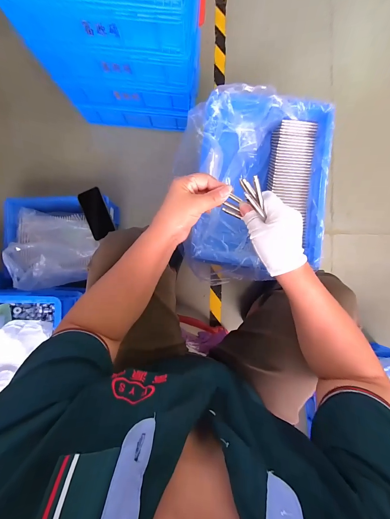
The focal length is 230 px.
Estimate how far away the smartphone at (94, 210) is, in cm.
73.2
